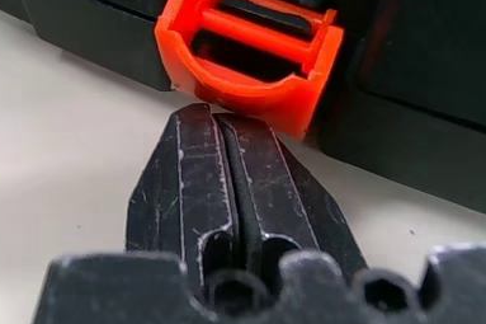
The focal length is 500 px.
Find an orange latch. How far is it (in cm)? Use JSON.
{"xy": [253, 54], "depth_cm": 8.5}
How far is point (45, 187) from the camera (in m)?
0.108
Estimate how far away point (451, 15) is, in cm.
7.1
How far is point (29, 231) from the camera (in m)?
0.102
